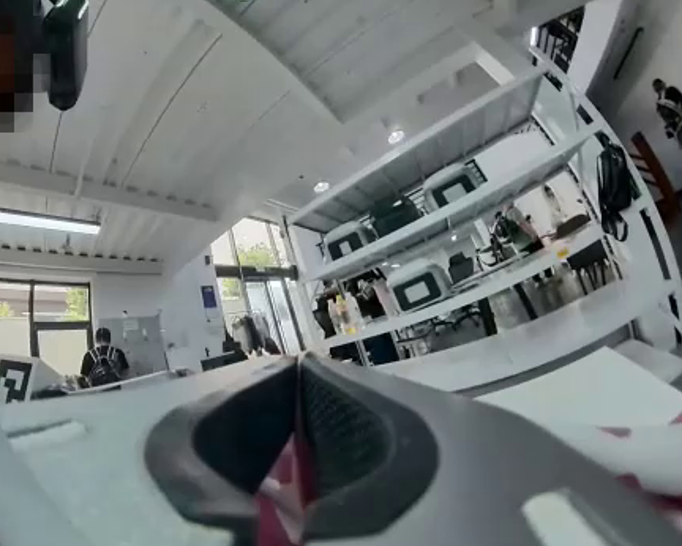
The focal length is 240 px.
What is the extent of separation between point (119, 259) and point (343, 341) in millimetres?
4012

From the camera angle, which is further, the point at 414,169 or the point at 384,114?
the point at 384,114

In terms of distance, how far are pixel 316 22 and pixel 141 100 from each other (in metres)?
1.44

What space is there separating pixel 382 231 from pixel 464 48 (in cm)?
182.1

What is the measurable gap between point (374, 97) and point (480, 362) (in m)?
2.20

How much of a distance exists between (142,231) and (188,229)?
0.68 metres

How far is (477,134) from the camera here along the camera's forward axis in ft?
4.53

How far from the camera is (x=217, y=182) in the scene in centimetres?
239.0

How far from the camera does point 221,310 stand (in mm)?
4667

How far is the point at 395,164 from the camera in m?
1.41

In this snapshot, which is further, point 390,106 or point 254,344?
point 254,344

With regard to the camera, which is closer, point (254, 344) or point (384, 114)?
point (384, 114)

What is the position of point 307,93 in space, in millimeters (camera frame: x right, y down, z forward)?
(-222, -1391, 1538)

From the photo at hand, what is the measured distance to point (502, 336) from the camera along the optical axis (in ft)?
4.93

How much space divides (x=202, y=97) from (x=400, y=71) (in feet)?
5.71

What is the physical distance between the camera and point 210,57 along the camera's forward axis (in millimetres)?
1084

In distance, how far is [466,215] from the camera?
1.50 meters

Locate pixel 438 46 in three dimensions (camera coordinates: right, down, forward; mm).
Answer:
(964, -1939, 1540)

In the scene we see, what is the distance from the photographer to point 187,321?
3855 millimetres

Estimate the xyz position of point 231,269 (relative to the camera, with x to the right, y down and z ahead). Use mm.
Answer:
(-2632, -51, 5376)

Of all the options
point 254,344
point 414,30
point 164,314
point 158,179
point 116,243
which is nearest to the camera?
point 414,30

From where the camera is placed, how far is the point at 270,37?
1135mm

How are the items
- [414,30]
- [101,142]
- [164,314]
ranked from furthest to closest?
[164,314] → [414,30] → [101,142]
